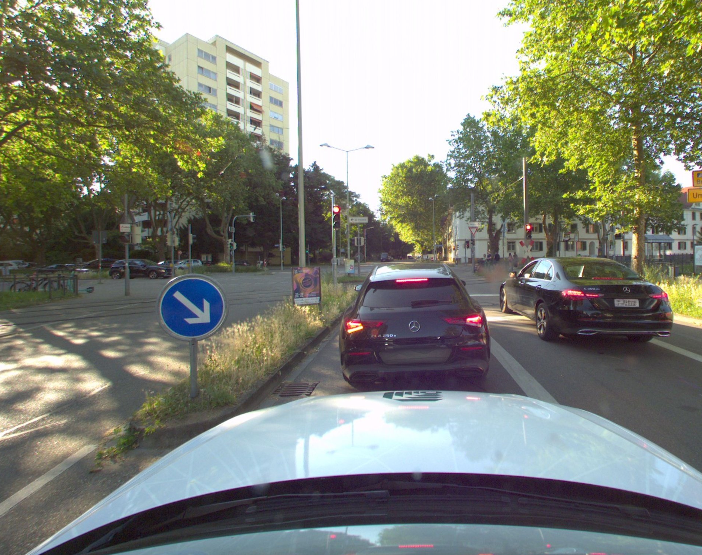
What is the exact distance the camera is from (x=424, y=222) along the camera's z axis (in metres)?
60.9

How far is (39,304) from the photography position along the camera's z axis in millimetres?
15383

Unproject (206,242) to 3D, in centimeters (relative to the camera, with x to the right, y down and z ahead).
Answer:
(-2042, -520, 5637)

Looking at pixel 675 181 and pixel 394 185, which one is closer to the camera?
pixel 675 181

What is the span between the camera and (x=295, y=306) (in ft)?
28.3

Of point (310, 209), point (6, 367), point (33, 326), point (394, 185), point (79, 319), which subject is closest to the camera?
point (6, 367)

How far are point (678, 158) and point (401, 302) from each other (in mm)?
19706

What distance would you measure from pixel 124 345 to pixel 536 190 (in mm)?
32568

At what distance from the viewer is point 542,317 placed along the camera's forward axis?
19.5ft

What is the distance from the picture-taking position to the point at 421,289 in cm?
398

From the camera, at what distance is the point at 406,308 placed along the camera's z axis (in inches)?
149

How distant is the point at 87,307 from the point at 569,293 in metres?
15.5

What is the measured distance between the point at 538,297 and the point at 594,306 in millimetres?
1190

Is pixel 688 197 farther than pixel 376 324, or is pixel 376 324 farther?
pixel 688 197

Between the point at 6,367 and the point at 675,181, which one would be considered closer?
the point at 6,367

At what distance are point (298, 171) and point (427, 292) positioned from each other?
227 inches

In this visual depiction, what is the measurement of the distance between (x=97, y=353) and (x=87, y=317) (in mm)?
5624

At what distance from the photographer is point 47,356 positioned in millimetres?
7112

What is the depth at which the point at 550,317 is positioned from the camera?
5484 millimetres

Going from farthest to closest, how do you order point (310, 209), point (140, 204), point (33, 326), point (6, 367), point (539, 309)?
point (310, 209) → point (140, 204) → point (33, 326) → point (6, 367) → point (539, 309)

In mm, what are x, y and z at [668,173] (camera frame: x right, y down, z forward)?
(43947, -14040, 42545)

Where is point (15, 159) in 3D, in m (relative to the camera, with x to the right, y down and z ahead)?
(-15.45, -5.55, 19.36)

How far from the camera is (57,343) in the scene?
828 centimetres
